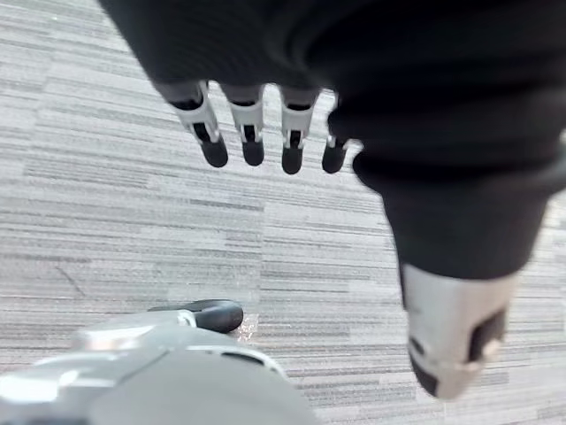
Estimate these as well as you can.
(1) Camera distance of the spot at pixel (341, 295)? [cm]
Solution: 63.3 cm
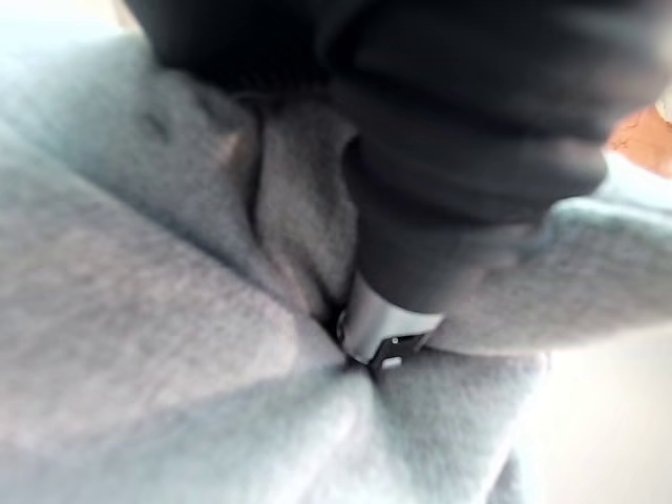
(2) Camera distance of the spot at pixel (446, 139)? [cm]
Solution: 4.7 cm
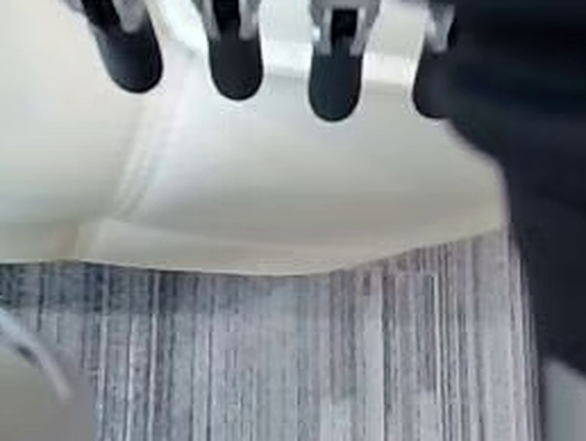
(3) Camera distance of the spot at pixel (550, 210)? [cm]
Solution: 10.5 cm
